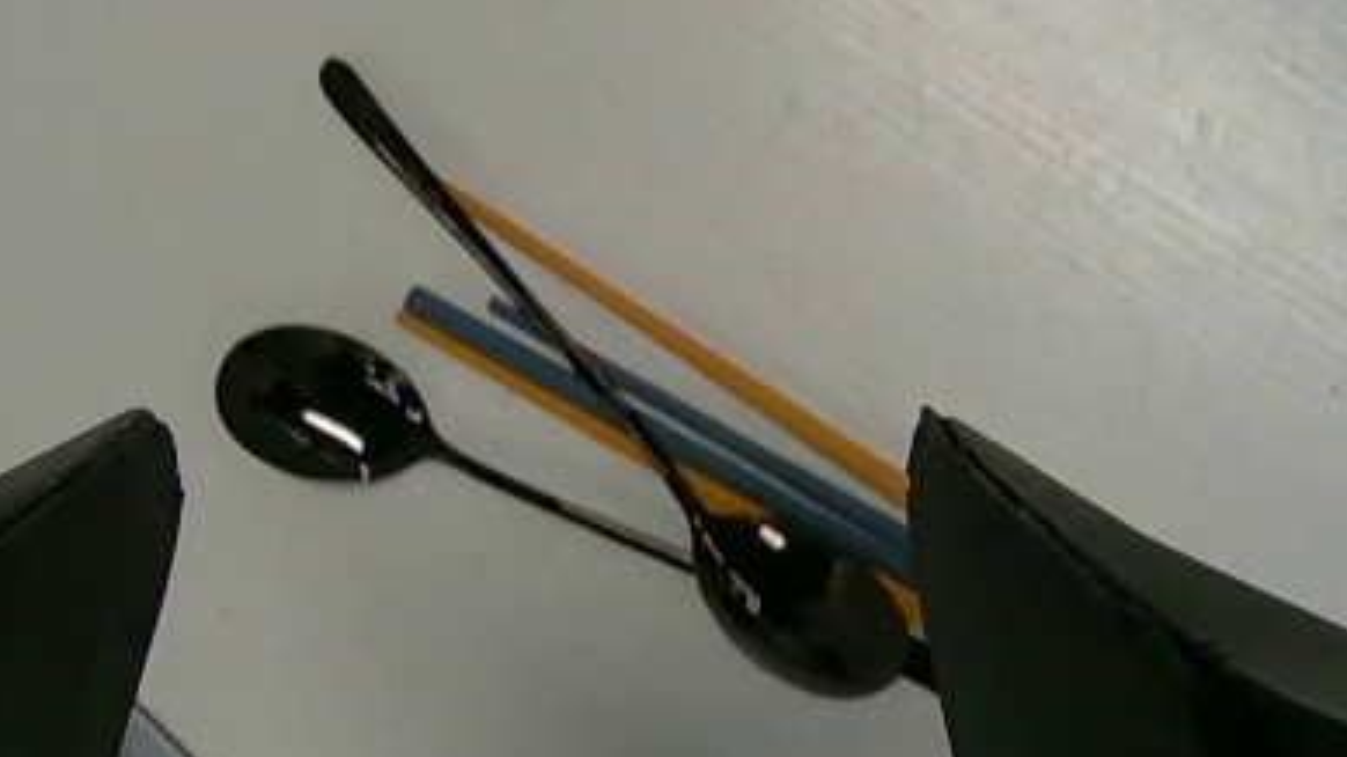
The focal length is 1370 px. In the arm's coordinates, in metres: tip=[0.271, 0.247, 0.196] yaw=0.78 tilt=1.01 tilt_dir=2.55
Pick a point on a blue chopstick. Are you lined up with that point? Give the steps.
Blue chopstick: pixel (880, 550)
Going straight down, the gripper lands at: (803, 435)
Gap right in the image ≈ 0.018 m
Gap up in the image ≈ -0.026 m
Image right, in the arm's axes = (cos(yaw), sin(yaw)) = (cos(0.78), sin(0.78)) = (0.711, 0.703)
Image up, in the arm's axes = (-sin(yaw), cos(yaw)) = (-0.703, 0.711)
Move = gap right × image right + gap up × image up = 0.018 × (0.711, 0.703) + (-0.026) × (-0.703, 0.711) = (0.031, -0.006) m
New position = tip + move = (0.271, 0.247) + (0.031, -0.006) = (0.302, 0.241) m
Length of the move = √(0.031² + (-0.006)²) = 0.032 m
Lined up (within 0.02 m)? 0.032 ≥ 0.02, so no
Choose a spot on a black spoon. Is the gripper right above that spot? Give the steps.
Black spoon: pixel (800, 605)
Going straight down, the gripper lands at: (803, 435)
Gap right in the image ≈ 0.000 m
Gap up in the image ≈ -0.039 m
Image right, in the arm's axes = (cos(yaw), sin(yaw)) = (cos(0.78), sin(0.78)) = (0.711, 0.703)
Image up, in the arm's axes = (-sin(yaw), cos(yaw)) = (-0.703, 0.711)
Move = gap right × image right + gap up × image up = 0.000 × (0.711, 0.703) + (-0.039) × (-0.703, 0.711) = (0.027, -0.028) m
New position = tip + move = (0.271, 0.247) + (0.027, -0.028) = (0.298, 0.219) m
Length of the move = √(0.027² + (-0.028)²) = 0.039 m
Lined up (within 0.02 m)? 0.039 ≥ 0.02, so no
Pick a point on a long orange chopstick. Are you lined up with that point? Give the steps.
Long orange chopstick: pixel (741, 380)
Going straight down, the gripper lands at: (803, 435)
Gap right in the image ≈ -0.014 m
Gap up in the image ≈ 0.013 m
Image right, in the arm's axes = (cos(yaw), sin(yaw)) = (cos(0.78), sin(0.78)) = (0.711, 0.703)
Image up, in the arm's axes = (-sin(yaw), cos(yaw)) = (-0.703, 0.711)
Move = gap right × image right + gap up × image up = -0.014 × (0.711, 0.703) + 0.013 × (-0.703, 0.711) = (-0.019, -0.001) m
New position = tip + move = (0.271, 0.247) + (-0.019, -0.001) = (0.252, 0.246) m
Length of the move = √((-0.019)² + (-0.001)²) = 0.019 m
Lined up (within 0.02 m)? 0.019 < 0.02, so yes
